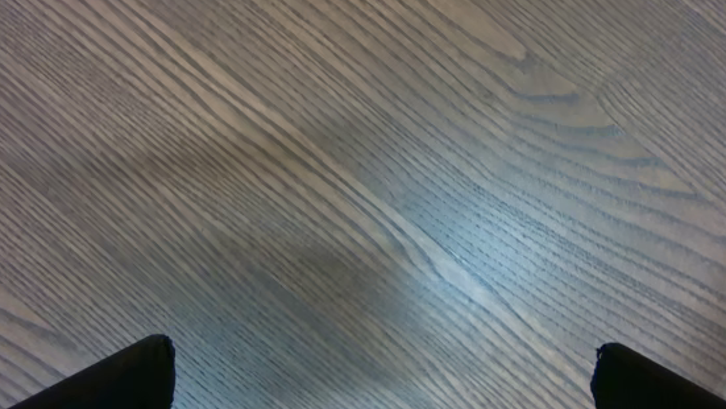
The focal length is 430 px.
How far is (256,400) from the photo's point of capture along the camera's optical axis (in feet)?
0.754

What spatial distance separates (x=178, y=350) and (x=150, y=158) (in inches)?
4.04

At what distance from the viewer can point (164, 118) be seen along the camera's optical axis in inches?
9.30

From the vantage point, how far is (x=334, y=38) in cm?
24.2

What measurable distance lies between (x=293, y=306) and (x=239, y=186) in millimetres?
71

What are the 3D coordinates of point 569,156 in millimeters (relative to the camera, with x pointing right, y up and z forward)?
(120, 28, 242)

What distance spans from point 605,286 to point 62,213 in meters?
0.301

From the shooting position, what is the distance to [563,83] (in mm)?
244

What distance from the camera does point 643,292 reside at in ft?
0.784

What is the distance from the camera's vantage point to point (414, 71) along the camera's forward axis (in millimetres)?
242

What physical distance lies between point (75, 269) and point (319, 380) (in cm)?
14.1

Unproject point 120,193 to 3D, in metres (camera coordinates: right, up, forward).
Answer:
(-0.129, 0.006, 0.234)

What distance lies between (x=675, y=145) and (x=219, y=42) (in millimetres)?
271

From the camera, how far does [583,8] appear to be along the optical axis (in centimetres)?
24.7

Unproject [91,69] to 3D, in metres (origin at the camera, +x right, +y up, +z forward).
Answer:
(-0.146, 0.073, 0.237)

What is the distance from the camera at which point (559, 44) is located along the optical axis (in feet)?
0.805

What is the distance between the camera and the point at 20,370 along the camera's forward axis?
22.8 cm

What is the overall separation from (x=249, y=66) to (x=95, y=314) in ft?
0.508
